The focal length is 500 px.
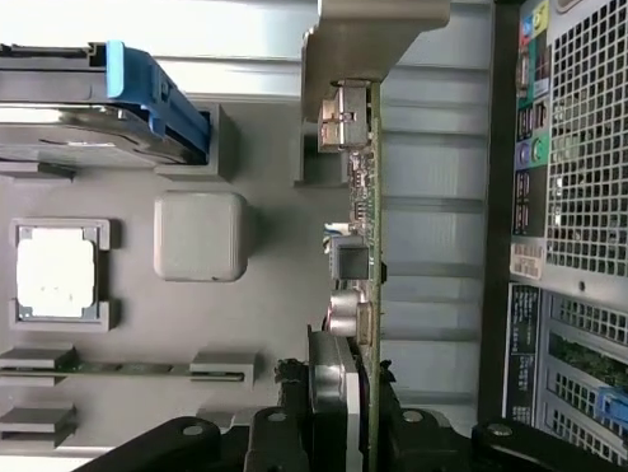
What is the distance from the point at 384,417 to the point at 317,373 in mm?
19

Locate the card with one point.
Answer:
(366, 213)

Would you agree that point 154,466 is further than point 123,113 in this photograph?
No

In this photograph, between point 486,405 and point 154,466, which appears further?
point 486,405

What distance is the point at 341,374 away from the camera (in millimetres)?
123

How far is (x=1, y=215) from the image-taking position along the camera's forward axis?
293mm

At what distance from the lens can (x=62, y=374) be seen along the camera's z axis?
270 millimetres

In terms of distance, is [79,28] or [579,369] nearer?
[579,369]

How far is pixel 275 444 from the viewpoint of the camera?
0.312 ft

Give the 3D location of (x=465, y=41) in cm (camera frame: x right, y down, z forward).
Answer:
(9.2, -11.8, 30.1)

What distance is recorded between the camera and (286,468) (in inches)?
3.37

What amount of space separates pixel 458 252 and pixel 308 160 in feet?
0.354

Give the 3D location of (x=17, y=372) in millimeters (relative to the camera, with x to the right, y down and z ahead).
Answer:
(-164, 75, 272)

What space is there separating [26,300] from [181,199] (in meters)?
0.179

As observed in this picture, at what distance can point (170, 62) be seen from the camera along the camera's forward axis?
30.0 centimetres

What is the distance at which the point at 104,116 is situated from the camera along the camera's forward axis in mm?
153

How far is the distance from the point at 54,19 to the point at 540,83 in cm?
28.3

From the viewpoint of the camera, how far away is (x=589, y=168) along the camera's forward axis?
217 millimetres
